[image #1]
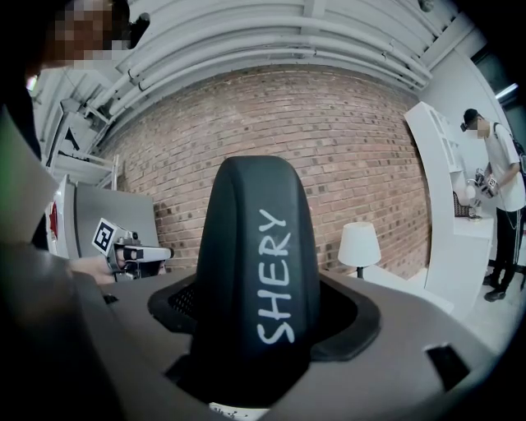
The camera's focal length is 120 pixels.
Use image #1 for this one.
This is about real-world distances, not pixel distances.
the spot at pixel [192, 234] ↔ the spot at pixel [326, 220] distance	85.3 cm.
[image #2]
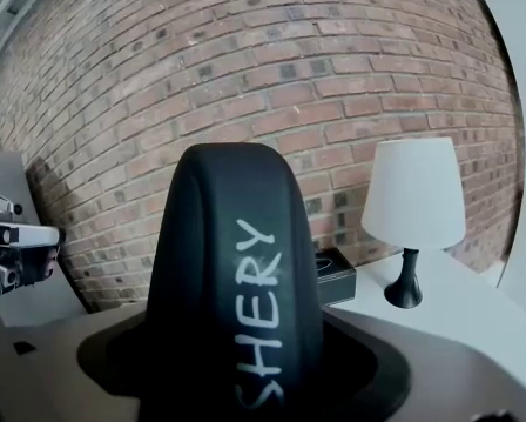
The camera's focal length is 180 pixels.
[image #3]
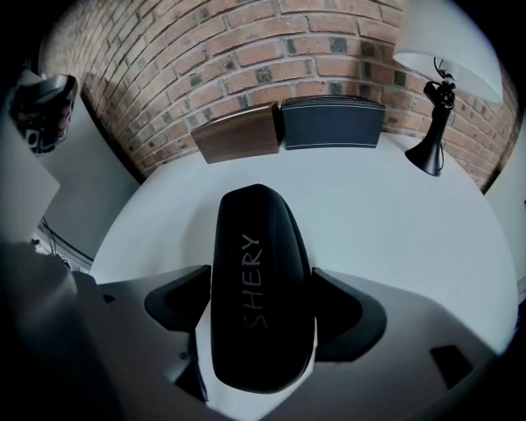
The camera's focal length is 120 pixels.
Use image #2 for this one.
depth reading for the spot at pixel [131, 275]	52.8 cm.
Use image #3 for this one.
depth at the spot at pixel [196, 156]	40.3 cm.
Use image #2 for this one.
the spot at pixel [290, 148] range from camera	44.1 cm.
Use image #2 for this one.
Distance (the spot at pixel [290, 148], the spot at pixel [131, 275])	68.7 cm.
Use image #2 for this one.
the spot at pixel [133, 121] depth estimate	39.7 cm.
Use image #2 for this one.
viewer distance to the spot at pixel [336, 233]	50.6 cm.
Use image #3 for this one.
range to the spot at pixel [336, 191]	16.6 cm.
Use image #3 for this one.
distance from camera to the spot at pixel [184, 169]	35.8 cm.
